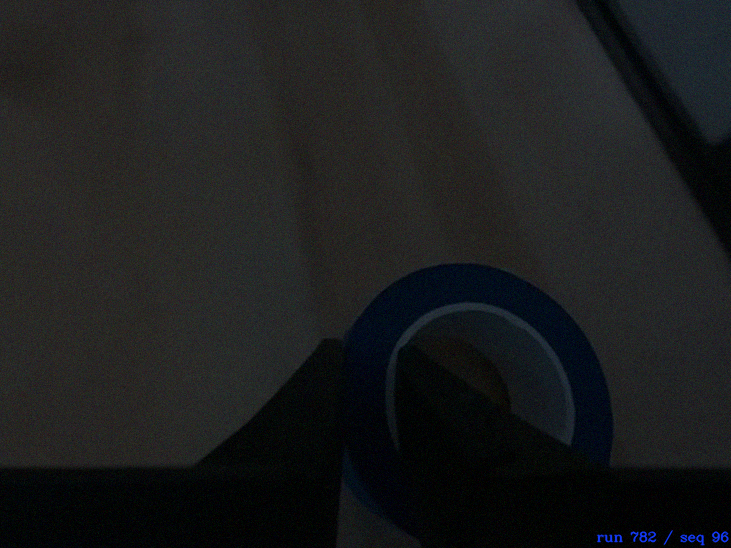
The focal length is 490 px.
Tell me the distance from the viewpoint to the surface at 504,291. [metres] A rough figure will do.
Around 0.12 metres.
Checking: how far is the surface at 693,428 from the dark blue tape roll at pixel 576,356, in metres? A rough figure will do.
Close to 0.06 metres.
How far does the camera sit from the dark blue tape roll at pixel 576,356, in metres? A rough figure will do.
The camera is 0.12 metres from the dark blue tape roll at pixel 576,356.
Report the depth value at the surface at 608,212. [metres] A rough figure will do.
Roughly 0.18 metres from the viewpoint.
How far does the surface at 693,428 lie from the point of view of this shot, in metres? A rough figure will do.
Its depth is about 0.15 metres.
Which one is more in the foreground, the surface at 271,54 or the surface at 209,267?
It looks like the surface at 209,267 is nearer.
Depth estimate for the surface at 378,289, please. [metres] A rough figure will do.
The depth is 0.14 metres.
